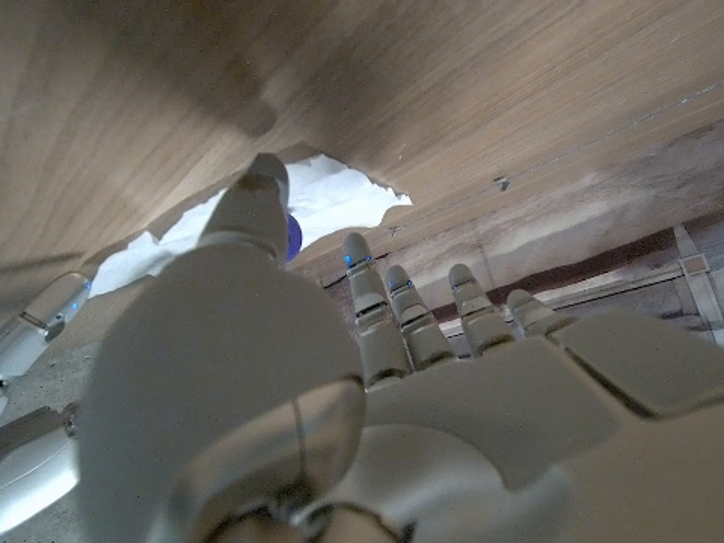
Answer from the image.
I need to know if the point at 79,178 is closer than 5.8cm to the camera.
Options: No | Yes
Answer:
No
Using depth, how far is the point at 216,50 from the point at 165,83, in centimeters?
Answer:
2.0cm
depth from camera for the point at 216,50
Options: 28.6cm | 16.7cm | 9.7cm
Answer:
9.7cm
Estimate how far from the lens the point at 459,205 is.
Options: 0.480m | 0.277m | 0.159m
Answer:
0.480m
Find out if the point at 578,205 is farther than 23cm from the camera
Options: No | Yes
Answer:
Yes
